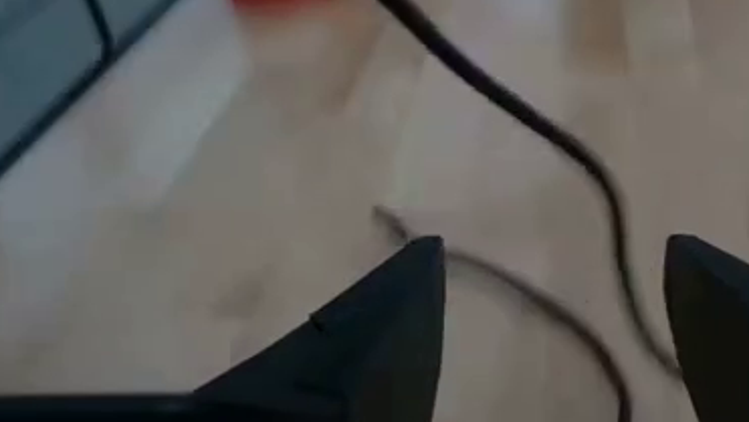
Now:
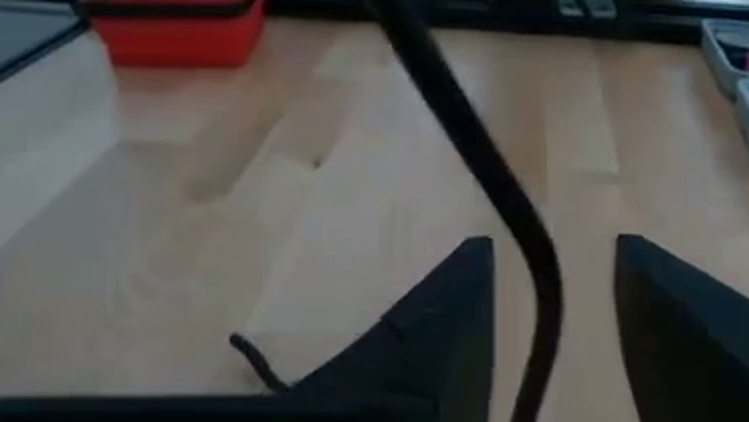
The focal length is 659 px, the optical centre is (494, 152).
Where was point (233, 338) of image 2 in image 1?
[375, 209]
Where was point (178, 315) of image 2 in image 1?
[328, 203]
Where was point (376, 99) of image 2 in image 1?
[464, 1]
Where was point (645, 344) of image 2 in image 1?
on the gripper
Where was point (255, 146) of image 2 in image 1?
[364, 58]
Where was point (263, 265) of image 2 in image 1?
[387, 157]
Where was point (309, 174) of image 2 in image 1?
[414, 77]
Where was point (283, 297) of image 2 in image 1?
[408, 181]
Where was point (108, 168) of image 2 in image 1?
[248, 92]
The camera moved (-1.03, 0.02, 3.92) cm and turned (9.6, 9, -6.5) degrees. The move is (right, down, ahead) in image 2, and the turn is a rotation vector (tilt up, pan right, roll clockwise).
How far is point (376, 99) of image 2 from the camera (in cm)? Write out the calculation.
In image 1: (464, 1)
Lens distortion: small
Corrected for the turn = (464, 1) rotated by (-9.6, -9, 6.5) degrees = (372, 104)
Parallax in y = 104 - 99 = 5 px, too small to triangulate
Estimated depth ≈ 44.8 cm
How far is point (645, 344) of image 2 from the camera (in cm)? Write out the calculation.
In image 1: it moves with the camera, so can't triangulate
Estimated depth ≈ 8.8 cm
